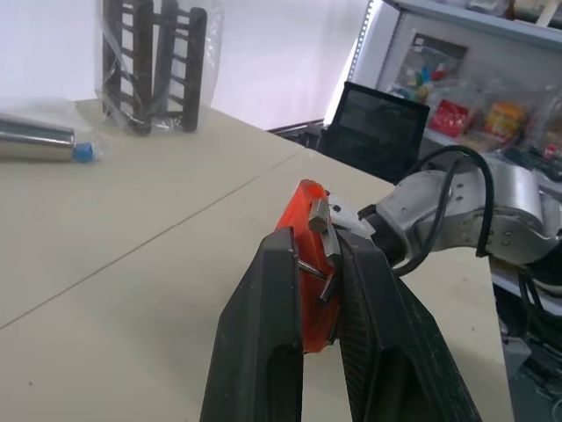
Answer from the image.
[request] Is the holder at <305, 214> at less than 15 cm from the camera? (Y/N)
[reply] Y.
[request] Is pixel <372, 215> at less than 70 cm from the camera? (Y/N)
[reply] Y.
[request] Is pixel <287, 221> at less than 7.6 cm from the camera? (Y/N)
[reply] N.
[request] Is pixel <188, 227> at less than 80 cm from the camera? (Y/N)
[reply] Y.
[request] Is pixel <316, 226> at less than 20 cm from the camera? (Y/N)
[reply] Y.
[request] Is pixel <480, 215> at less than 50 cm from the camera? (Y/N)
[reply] Y.
